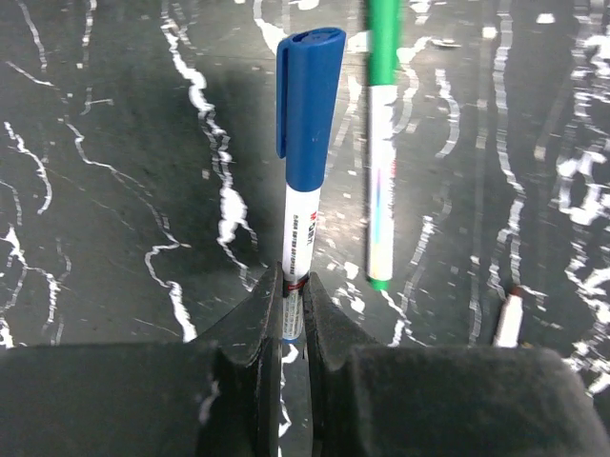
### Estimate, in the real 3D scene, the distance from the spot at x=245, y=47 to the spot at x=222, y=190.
63 millimetres

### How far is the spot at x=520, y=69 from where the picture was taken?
173 millimetres

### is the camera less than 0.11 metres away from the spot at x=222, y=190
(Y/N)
N

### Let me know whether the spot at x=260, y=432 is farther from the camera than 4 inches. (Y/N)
N

